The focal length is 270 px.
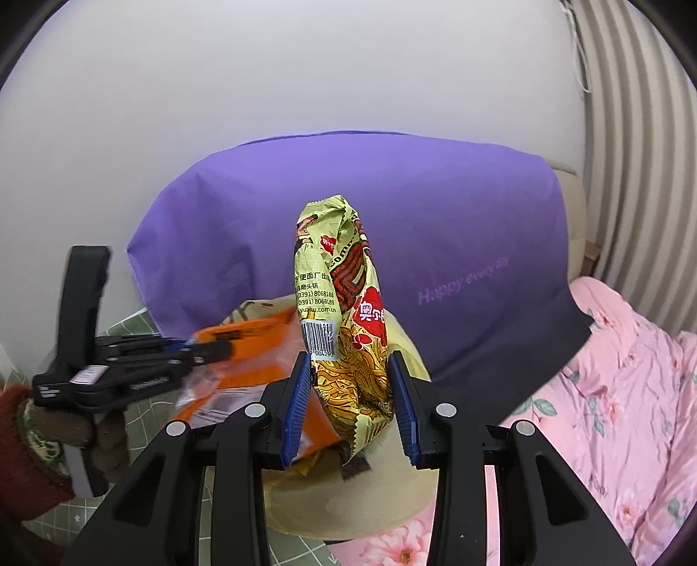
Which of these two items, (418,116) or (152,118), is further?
(418,116)

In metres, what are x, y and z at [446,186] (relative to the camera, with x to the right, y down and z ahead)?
(0.169, -0.184, 0.422)

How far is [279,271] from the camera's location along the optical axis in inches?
12.84

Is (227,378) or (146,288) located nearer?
(227,378)

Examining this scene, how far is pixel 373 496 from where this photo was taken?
16.2 centimetres

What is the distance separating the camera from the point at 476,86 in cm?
46.6

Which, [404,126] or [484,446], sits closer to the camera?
[484,446]

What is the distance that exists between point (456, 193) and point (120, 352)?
0.523 metres

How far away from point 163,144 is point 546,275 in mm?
937

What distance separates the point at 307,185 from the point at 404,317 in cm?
26.2

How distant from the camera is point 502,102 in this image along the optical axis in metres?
0.521

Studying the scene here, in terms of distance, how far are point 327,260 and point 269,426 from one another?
0.082 m

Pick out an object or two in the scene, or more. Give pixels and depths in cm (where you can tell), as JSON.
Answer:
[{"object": "pink floral quilt", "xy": [610, 414]}, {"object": "red sleeve", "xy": [26, 436]}, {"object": "orange packet", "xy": [248, 348], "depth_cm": 21.3}, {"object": "yellow-green noodle wrapper", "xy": [344, 305], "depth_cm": 12.7}]

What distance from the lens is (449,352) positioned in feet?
1.769

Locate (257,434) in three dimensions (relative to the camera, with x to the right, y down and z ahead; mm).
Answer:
(-28, 42, 70)

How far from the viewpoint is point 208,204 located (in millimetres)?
312

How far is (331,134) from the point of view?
387 mm

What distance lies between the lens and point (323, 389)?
115mm
